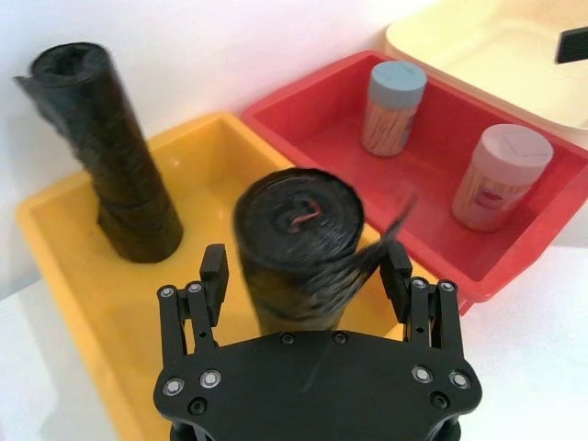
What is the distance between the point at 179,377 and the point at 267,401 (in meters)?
0.028

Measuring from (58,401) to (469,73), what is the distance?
55.2 centimetres

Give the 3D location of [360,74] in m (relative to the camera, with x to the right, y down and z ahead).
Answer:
(0.073, -0.159, 0.390)

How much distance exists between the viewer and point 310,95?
35.3 cm

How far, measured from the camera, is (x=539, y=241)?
230mm

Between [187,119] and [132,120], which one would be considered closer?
[132,120]

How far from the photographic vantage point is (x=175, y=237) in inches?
11.63

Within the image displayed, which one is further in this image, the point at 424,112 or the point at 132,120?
the point at 424,112

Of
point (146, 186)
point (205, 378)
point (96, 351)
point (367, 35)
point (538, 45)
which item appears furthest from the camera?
point (538, 45)

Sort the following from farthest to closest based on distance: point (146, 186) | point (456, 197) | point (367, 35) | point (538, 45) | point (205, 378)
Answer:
point (538, 45) > point (367, 35) > point (456, 197) > point (146, 186) > point (205, 378)

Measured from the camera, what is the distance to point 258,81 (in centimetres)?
32.6

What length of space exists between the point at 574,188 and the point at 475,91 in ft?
0.387

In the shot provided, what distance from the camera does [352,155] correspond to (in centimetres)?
37.9

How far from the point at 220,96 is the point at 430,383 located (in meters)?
0.273

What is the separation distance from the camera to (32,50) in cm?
19.9

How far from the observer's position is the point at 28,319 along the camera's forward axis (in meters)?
0.264

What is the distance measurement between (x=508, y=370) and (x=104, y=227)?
0.317m

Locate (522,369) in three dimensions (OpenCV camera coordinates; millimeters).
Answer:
(166, 108, 260)

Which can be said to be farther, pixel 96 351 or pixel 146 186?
pixel 146 186

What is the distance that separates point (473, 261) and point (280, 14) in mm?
263

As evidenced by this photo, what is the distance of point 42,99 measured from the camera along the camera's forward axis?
0.608ft

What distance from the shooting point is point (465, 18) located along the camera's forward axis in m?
0.501

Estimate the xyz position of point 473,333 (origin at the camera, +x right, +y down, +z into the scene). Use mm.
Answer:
(138, 85, 274)
